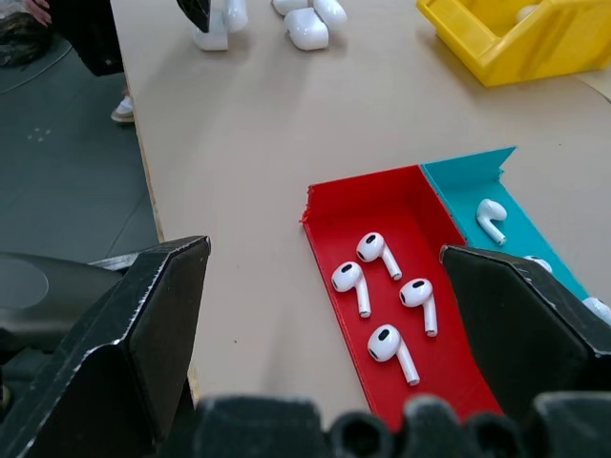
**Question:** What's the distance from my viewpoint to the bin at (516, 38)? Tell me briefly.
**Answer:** About 28.8 centimeters from the camera.

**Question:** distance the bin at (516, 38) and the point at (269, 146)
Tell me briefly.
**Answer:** About 20.8 centimeters apart.

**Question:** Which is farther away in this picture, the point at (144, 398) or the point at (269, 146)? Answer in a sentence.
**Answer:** The farther one is the point at (269, 146).

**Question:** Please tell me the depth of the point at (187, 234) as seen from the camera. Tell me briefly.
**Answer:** Roughly 22.8 centimeters.

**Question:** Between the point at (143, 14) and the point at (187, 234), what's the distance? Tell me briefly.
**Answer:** roughly 27.8 centimeters

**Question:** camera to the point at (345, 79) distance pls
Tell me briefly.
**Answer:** Around 32.7 centimeters.

